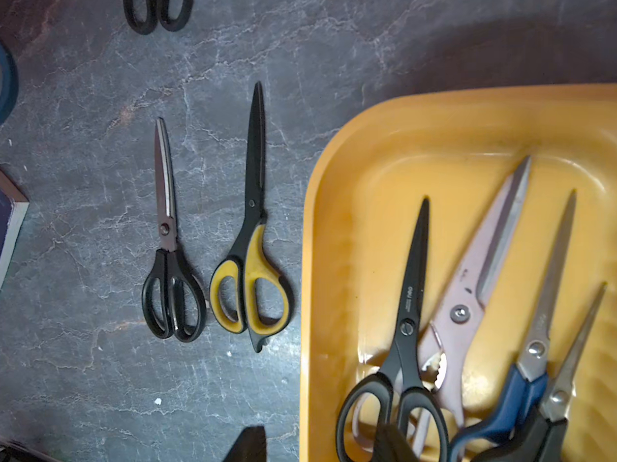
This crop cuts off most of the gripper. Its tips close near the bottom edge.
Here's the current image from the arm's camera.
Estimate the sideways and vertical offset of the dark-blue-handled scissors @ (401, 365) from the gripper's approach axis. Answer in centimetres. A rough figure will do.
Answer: Right by 5 centimetres, then down by 6 centimetres.
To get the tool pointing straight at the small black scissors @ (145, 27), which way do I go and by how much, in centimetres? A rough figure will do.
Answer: Left by 13 centimetres, then up by 12 centimetres.
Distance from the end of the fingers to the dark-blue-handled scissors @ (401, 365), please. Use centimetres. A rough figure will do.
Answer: 13 centimetres.
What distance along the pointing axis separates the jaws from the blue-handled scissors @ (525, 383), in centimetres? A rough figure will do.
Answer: 8 centimetres.
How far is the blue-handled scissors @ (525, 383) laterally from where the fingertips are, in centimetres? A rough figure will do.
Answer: Right by 12 centimetres.
